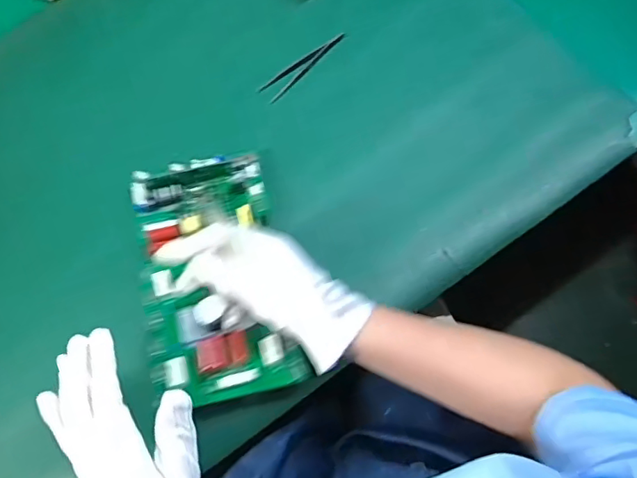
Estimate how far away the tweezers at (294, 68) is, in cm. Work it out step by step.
Edges: (272, 98), (345, 36)
Real size parallel to the image plane ≈ 10.3 cm
Size in the image = sqrt((345 - 272)^2 + (98 - 36)^2) = 96 px
Focal length ≈ 540 px
Depth = focal length * real size / size in the image = 540 * 10.3 / 96 = 57.9 cm
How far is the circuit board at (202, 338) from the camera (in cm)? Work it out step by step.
Edges: (179, 162), (236, 398)
Real size parallel to the image plane ≈ 21.1 cm
Size in the image = sqrt((236 - 179)^2 + (398 - 162)^2) = 243 px
Depth = focal length * real size / size in the image = 540 * 21.1 / 243 = 46.9 cm
